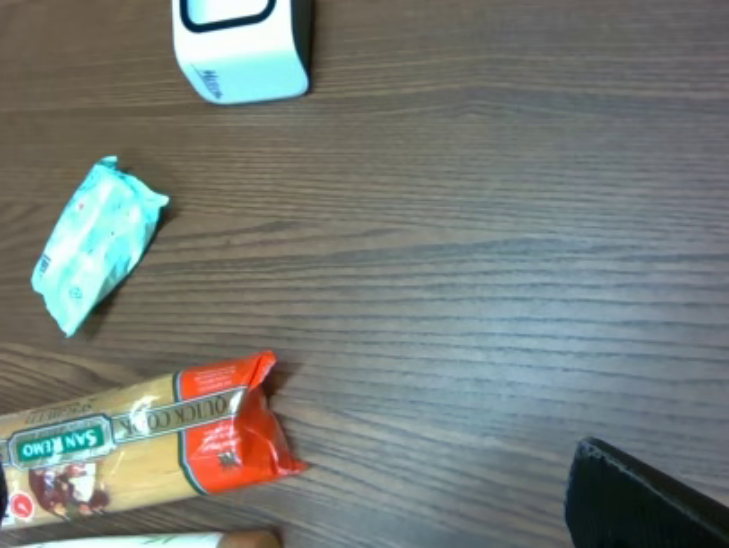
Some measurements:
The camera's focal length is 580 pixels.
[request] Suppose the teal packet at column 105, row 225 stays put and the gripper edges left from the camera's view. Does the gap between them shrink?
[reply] yes
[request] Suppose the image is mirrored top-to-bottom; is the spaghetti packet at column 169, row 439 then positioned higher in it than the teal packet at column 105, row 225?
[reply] yes
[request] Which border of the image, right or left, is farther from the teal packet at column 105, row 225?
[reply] right
